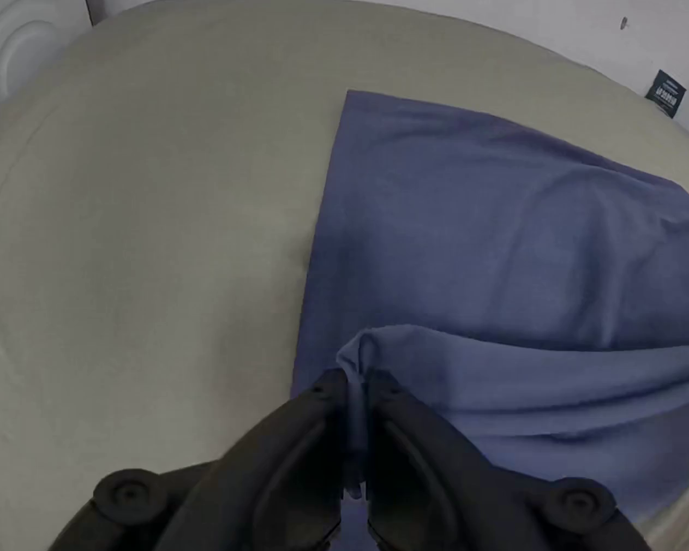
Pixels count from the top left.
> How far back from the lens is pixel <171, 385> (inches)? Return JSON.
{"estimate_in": 5.4}
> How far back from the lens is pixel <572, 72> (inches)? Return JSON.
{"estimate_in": 17.8}
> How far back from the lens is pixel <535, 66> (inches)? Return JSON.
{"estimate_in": 16.3}
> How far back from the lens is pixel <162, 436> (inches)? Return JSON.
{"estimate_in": 4.9}
